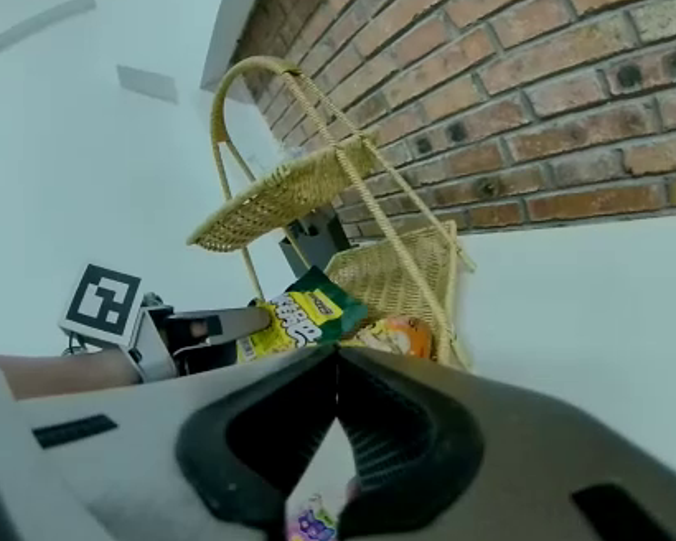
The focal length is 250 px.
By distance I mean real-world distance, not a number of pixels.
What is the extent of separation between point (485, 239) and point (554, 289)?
0.150 meters

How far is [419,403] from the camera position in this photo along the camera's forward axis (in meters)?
0.070

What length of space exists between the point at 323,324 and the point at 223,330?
0.364ft

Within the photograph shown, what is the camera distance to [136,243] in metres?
0.664

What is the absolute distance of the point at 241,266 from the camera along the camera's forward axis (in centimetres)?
83.3

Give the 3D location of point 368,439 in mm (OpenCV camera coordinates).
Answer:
(12, 71, 97)

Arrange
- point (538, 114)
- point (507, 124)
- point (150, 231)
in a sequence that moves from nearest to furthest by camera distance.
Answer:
point (538, 114) → point (507, 124) → point (150, 231)

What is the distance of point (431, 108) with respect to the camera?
0.376m

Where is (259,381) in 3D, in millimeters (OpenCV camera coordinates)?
(-26, 39, 83)

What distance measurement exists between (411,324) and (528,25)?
1.382 ft

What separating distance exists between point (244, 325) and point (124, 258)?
0.700 m

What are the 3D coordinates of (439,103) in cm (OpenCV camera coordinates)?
(18.3, -29.1, 35.9)

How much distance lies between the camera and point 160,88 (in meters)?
0.621

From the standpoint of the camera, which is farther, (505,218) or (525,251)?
(505,218)

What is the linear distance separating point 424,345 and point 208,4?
77.3 cm

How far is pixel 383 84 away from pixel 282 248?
43.5 centimetres

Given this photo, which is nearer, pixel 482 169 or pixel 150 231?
pixel 482 169

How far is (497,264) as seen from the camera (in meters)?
0.293

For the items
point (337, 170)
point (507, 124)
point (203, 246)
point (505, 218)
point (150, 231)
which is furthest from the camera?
point (150, 231)

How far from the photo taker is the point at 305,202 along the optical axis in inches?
6.41

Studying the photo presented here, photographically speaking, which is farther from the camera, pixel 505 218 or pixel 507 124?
pixel 505 218

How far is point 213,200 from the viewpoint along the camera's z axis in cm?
76.7

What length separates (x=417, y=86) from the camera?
36.3 cm
